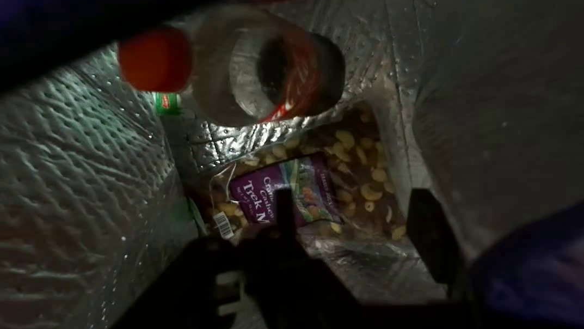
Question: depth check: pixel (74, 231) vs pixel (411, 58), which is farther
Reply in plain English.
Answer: Checking pixel (74, 231) against pixel (411, 58), the farther from the camera turns out to be pixel (411, 58).

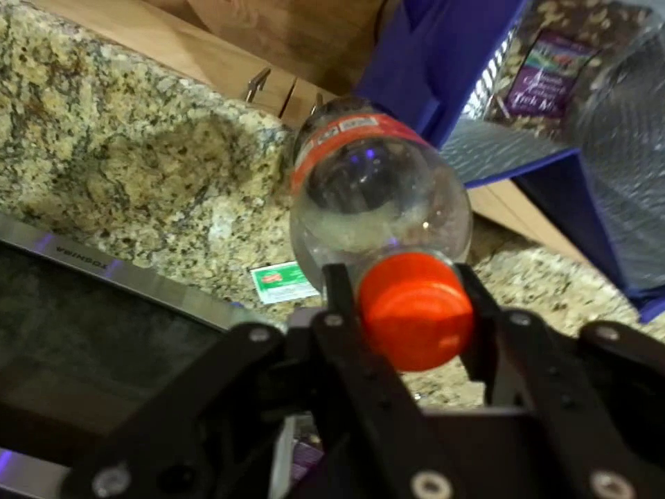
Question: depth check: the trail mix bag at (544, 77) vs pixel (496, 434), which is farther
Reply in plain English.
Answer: Checking the trail mix bag at (544, 77) against pixel (496, 434), the farther from the camera turns out to be the trail mix bag at (544, 77).

